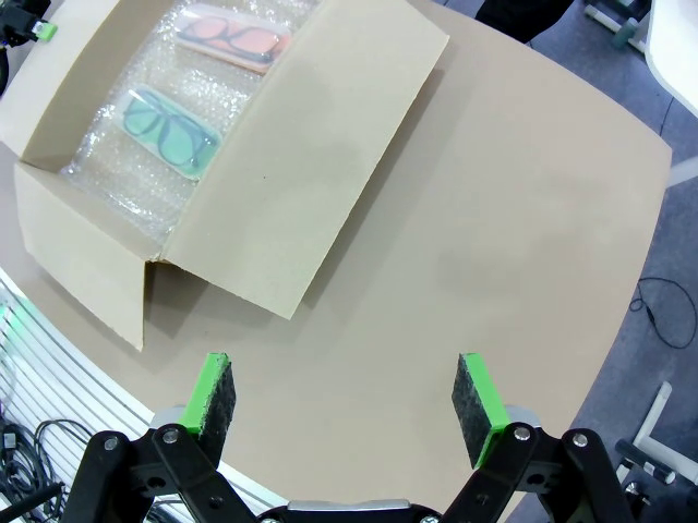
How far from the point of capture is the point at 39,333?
0.574 metres

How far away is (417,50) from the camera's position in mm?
354

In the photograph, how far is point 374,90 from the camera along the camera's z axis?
34.7 centimetres

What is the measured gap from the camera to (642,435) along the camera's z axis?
1108 millimetres

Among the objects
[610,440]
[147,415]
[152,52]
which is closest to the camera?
[152,52]

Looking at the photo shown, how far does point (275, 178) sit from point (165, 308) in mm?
204

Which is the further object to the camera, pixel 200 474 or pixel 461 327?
pixel 461 327

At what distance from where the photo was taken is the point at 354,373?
0.387m

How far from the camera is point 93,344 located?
0.413 metres

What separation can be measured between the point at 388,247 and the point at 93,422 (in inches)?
23.62

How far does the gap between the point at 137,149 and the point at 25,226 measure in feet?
0.579

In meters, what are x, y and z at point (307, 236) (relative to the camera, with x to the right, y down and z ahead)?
(-0.038, -0.028, 0.350)

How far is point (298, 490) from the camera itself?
382 mm

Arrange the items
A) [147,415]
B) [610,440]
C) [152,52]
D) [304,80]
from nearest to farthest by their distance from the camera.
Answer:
[304,80] → [152,52] → [147,415] → [610,440]

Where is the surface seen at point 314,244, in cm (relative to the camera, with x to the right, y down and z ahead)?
(-3.2, -2.1, 35.3)

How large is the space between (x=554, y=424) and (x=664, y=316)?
1.273 meters

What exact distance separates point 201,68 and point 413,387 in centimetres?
44.6

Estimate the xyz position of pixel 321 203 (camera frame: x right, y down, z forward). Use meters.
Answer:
(-0.026, -0.058, 0.348)

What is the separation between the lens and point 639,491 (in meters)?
1.070

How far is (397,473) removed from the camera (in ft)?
1.235

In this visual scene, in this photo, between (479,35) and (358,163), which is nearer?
(358,163)

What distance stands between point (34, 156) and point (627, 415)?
177.8cm

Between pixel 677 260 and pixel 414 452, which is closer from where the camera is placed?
pixel 414 452
